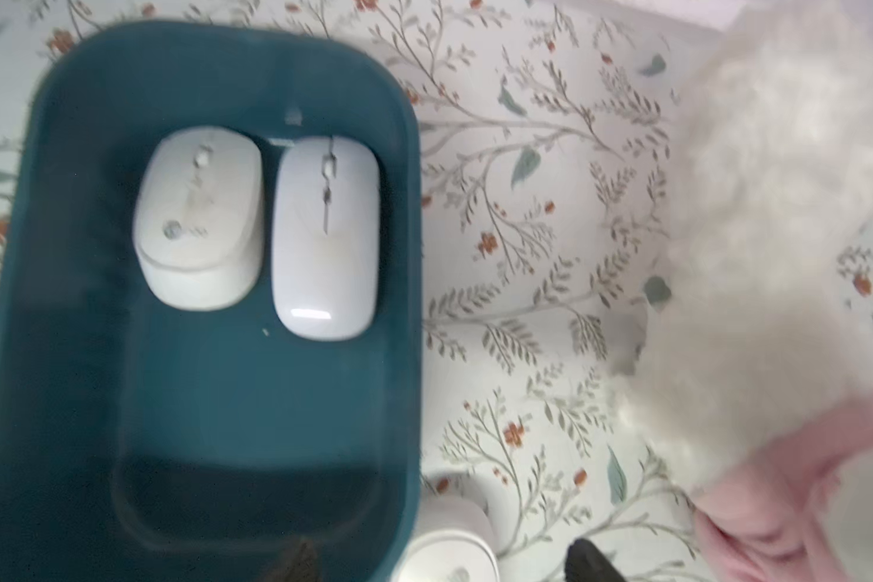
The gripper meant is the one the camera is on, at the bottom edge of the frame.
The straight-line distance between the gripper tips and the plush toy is 13.4cm.
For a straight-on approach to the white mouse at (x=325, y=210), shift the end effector 6.6cm left and 5.0cm up.
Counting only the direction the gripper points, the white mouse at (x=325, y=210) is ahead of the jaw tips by 16.4cm.
